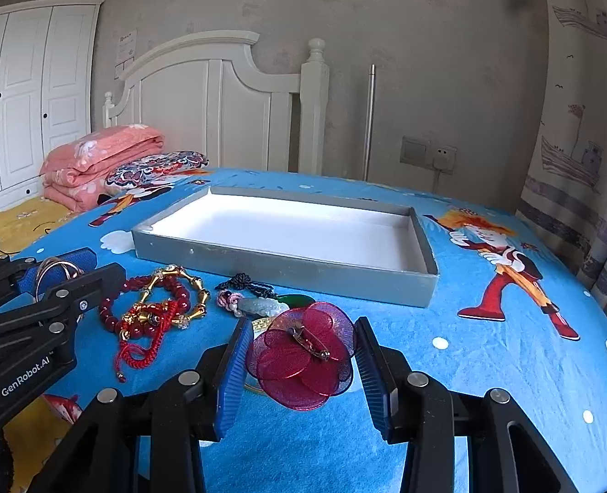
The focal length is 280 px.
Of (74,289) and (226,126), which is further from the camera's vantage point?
(226,126)

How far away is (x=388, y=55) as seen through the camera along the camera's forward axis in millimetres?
710

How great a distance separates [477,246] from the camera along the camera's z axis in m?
0.333

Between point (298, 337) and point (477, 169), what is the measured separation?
86.4 centimetres

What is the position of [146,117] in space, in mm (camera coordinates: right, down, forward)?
(-821, -690, 1211)

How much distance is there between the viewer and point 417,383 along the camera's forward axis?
0.067 metres

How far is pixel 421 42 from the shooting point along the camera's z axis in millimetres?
644

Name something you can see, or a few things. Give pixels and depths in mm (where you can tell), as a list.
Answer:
- gold chain (204,297)
- red flower brooch (305,362): 94 mm

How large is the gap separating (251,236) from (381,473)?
261 millimetres

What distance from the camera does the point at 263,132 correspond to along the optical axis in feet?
3.142

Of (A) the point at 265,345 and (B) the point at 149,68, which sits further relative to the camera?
(B) the point at 149,68

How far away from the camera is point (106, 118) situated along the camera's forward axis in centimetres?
138.9

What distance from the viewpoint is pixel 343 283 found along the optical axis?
0.218 metres

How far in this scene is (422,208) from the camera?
0.458 metres

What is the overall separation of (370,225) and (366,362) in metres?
0.280

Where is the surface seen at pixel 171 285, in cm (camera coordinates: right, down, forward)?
(-10.8, 3.1, 21.3)

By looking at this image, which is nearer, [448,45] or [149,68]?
[448,45]

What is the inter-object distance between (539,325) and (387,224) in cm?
22.6
